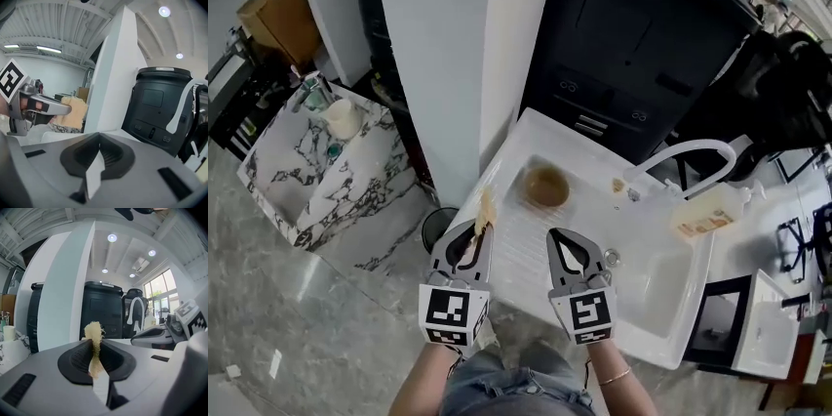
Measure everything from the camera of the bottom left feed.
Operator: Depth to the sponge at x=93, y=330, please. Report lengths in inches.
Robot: Approximately 3.9 in
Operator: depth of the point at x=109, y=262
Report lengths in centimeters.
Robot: Approximately 465.7 cm
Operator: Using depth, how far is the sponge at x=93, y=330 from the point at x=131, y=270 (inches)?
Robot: Approximately 269.7 in
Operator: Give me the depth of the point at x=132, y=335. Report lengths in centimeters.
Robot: Approximately 88.5 cm
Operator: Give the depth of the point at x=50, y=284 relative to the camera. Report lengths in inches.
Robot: Approximately 9.8 in
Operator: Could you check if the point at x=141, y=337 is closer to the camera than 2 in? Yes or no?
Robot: No
